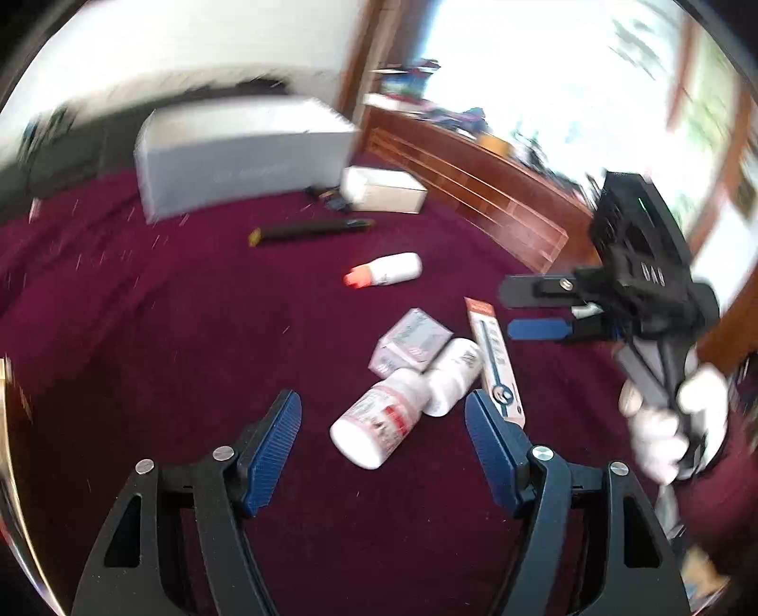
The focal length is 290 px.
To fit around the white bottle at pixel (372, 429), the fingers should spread 3.4 cm.
